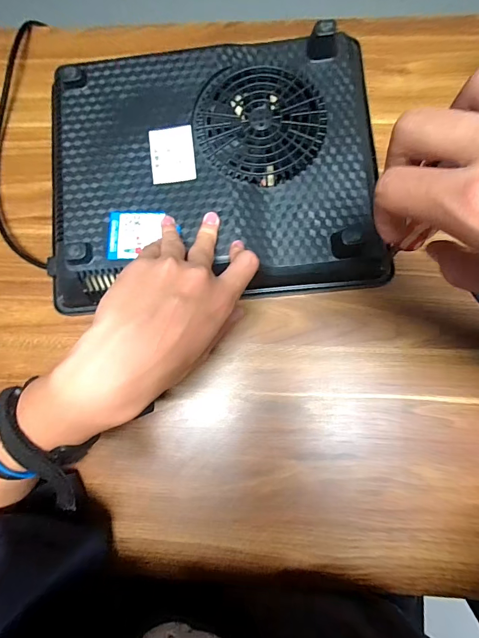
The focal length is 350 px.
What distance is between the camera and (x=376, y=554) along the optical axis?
1.063ft

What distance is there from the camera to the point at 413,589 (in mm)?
320

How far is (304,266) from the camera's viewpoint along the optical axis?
332 mm

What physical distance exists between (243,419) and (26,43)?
0.509m

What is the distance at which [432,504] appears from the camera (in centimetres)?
33.1

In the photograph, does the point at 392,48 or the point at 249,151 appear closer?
the point at 249,151

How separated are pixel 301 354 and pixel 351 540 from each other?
17.7cm

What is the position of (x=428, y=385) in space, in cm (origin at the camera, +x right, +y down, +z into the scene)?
(18.5, 6.5, 34.6)

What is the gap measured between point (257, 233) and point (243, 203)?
0.105 feet

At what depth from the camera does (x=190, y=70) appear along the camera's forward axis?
349 millimetres

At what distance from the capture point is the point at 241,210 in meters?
0.331

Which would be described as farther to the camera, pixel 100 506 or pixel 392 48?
pixel 392 48

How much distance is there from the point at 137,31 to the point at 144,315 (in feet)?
1.369

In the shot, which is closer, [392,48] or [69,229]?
[69,229]

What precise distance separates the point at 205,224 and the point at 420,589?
1.256ft

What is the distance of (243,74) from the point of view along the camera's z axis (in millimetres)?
349

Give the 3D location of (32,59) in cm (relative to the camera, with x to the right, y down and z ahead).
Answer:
(-25.1, -31.4, 42.9)

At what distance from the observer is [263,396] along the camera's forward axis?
0.354 m

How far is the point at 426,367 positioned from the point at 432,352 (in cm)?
1.6

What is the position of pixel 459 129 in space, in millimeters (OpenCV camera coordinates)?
(90, -78, 145)

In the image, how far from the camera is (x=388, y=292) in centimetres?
35.1
